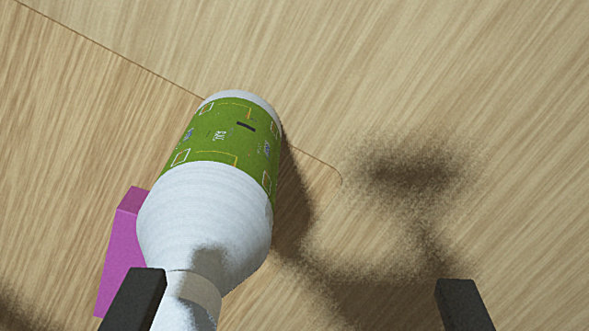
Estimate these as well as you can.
[INFO] distance camera to the bottle at 212,208: 7.3 inches.
[INFO] the point at 144,229 camera distance: 7.5 inches.
[INFO] measured depth of the point at 463,52: 11.2 inches.
[INFO] the point at 514,17 depth: 10.8 inches.
[INFO] camera-to-point at 555,78 distance: 11.5 inches.
[INFO] sensor-to-point at 355,226 distance: 13.9 inches.
[INFO] the point at 315,5 camera distance: 10.7 inches.
[INFO] distance camera to the point at 355,83: 11.6 inches.
